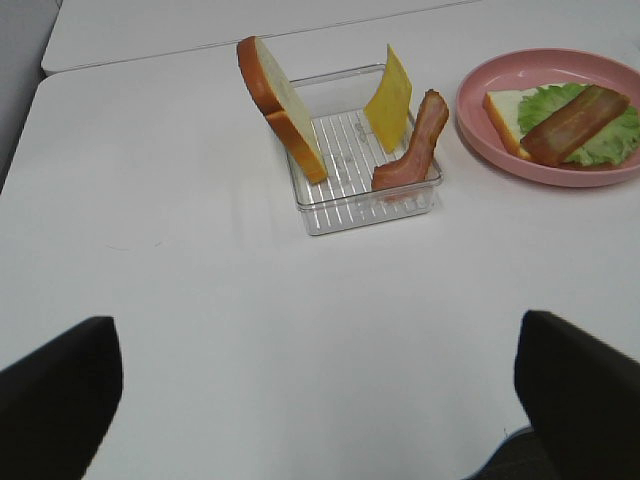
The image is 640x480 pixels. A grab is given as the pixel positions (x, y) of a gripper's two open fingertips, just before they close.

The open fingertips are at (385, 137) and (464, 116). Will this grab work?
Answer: Yes

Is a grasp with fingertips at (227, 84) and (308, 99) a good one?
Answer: Yes

